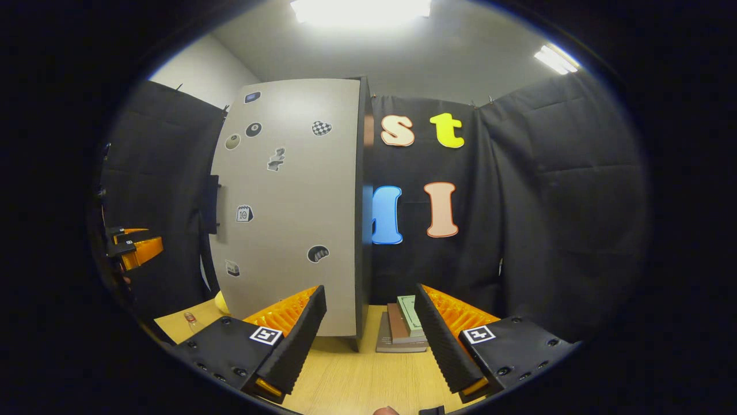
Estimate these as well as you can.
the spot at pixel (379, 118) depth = 92.6 cm
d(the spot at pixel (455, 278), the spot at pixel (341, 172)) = 86.5 cm
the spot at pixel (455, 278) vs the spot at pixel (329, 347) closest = the spot at pixel (329, 347)
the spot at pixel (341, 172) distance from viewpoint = 39.8 cm
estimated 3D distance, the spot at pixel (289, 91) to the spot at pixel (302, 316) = 57.6 cm
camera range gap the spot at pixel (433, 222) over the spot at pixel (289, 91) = 50.7 cm
